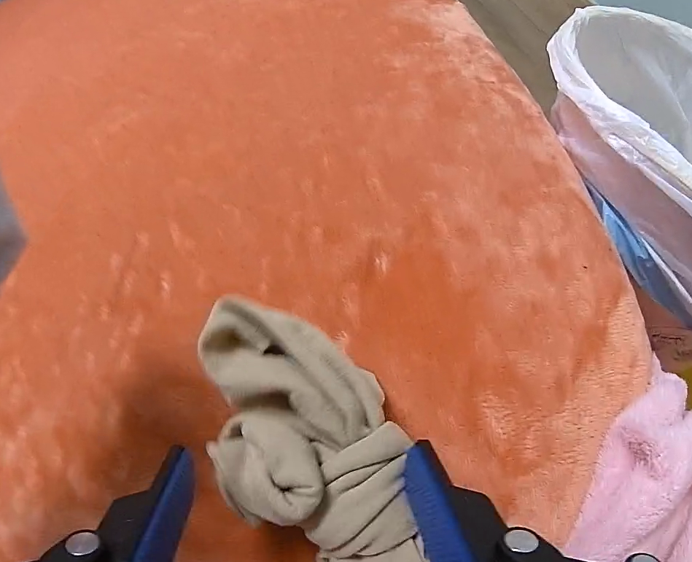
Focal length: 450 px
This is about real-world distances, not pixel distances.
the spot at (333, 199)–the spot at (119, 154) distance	14.9 cm
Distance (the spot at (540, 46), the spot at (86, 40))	115.0 cm
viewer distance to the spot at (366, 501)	11.2 cm
